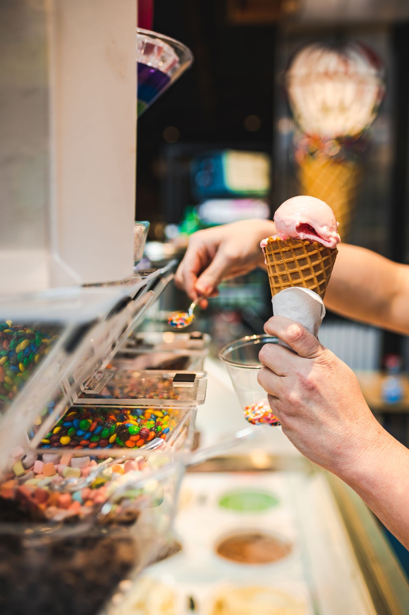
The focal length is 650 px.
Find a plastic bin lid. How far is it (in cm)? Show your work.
Position in the image: (144, 388)
Edge pixels: (79, 395), (205, 388)
Size in pixels = sqrt((205 - 79)^2 + (395 - 388)^2) = 126 px
True size ≈ 12.9 cm
Distance from the camera = focal length * true size / size in pixels = 650 * 12.9 / 126 = 66.5 cm
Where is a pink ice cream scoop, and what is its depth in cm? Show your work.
Position in the image: (307, 221)
Edge pixels: (275, 211), (337, 231)
Size in pixels = sqrt((337 - 275)^2 + (231 - 211)^2) = 65 px
True size ≈ 6.1 cm
Distance from the camera = focal length * true size / size in pixels = 650 * 6.1 / 65 = 61.0 cm
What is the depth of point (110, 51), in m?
0.577
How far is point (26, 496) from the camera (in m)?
0.520
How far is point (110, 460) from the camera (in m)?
0.563
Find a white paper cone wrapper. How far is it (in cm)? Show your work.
Position in the image: (299, 308)
Edge pixels: (274, 295), (321, 320)
Size in pixels = sqrt((321 - 274)^2 + (320 - 295)^2) = 53 px
True size ≈ 5.0 cm
Distance from the camera = focal length * true size / size in pixels = 650 * 5.0 / 53 = 61.3 cm
